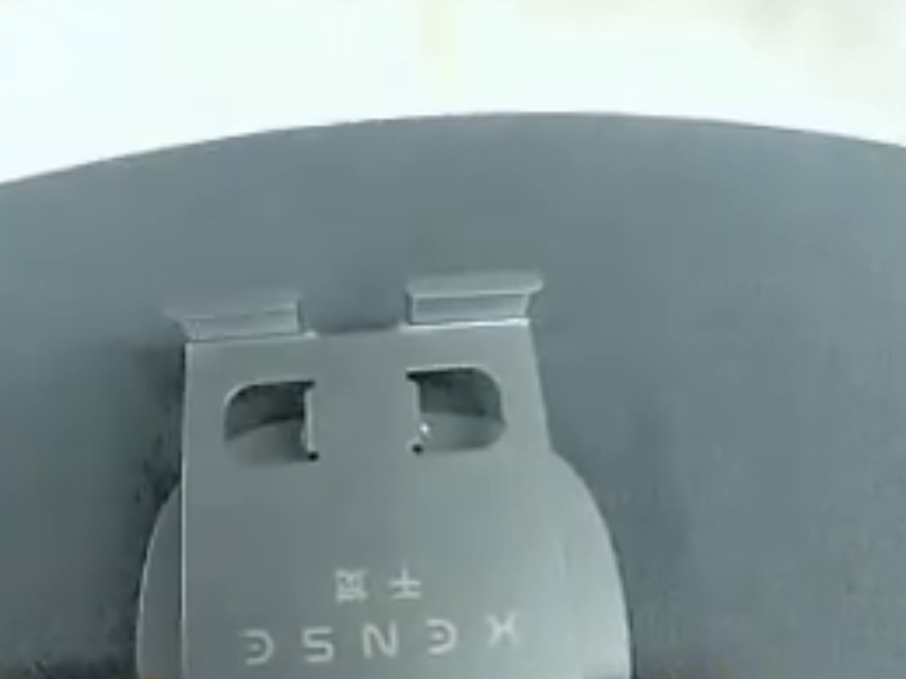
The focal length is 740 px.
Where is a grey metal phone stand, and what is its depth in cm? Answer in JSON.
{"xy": [383, 610], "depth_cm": 10.2}
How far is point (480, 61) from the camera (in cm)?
117.8
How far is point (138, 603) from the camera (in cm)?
12.1
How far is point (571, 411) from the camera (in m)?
0.135
